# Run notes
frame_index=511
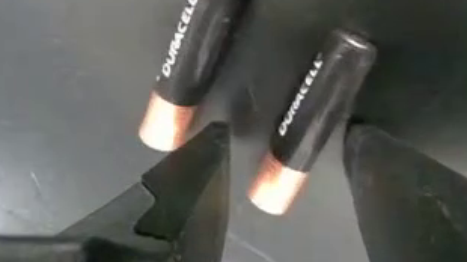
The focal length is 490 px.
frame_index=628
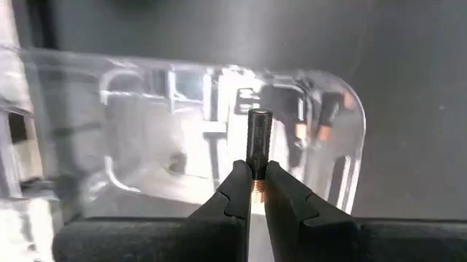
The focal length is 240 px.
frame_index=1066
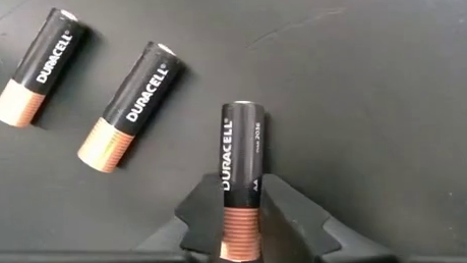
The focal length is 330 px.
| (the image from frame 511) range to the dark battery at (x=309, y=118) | 106 millimetres |
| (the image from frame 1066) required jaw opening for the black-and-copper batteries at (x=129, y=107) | 13 millimetres |
